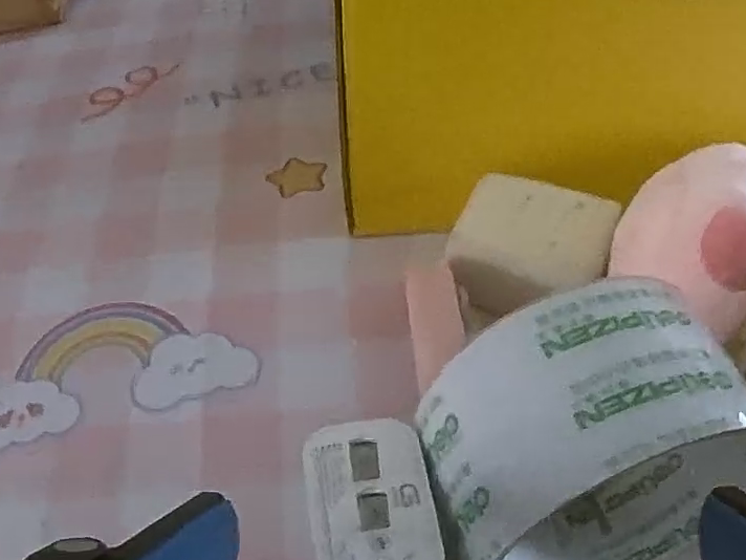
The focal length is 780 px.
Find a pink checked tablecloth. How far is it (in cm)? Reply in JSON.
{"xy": [52, 217], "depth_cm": 29.7}
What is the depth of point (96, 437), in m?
0.23
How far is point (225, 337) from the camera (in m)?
0.26
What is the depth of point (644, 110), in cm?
27.1
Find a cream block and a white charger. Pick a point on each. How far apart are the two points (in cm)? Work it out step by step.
Cream block: pixel (534, 238), depth ~ 26.3 cm
White charger: pixel (372, 542), depth ~ 16.1 cm
Offset across the image ~ 8.5 cm
Depth offset = 26.3 - 16.1 = 10.2 cm
Straight-line distance = sqrt(offset across the image**2 + depth offset**2) = sqrt(8.5**2 + 10.2**2) = 13.3 cm
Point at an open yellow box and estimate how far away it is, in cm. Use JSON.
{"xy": [629, 49], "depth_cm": 25.0}
